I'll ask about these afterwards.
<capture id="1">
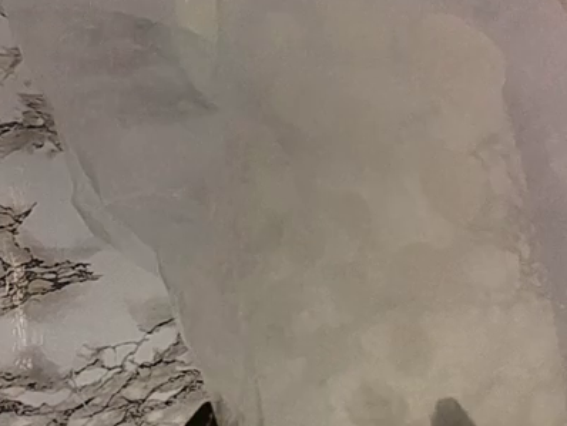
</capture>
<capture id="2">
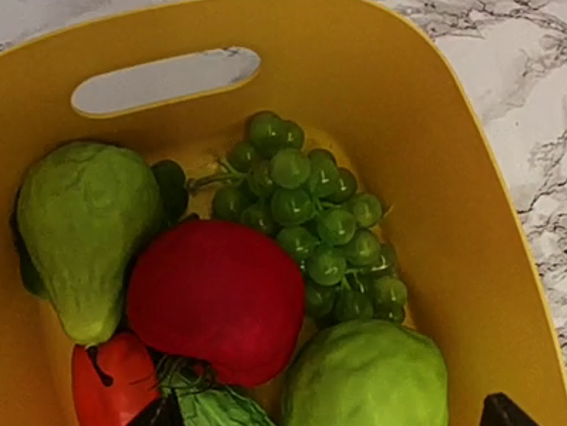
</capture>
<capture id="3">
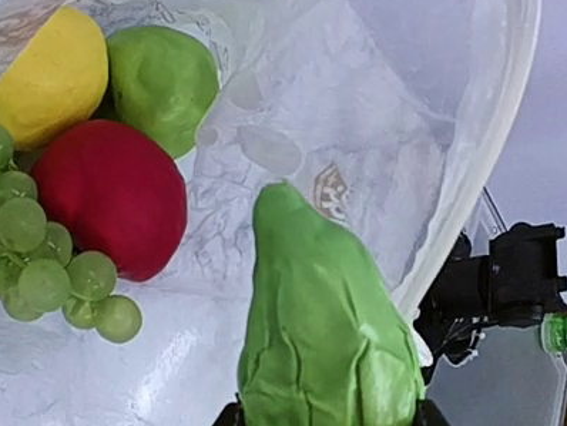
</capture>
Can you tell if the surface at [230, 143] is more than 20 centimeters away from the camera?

yes

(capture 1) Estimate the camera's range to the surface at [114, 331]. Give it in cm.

I'd estimate 27.6 centimeters.

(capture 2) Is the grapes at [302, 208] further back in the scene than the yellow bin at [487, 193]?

yes

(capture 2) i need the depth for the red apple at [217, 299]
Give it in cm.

About 18.0 centimeters from the camera.

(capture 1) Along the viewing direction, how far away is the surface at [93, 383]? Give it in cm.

About 26.1 centimeters from the camera.

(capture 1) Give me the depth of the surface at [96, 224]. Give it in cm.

Around 28.9 centimeters.

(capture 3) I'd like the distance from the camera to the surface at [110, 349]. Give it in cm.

The surface at [110, 349] sits about 25.5 centimeters away.

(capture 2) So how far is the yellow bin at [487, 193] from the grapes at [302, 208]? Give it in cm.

They're about 8.7 centimeters apart.

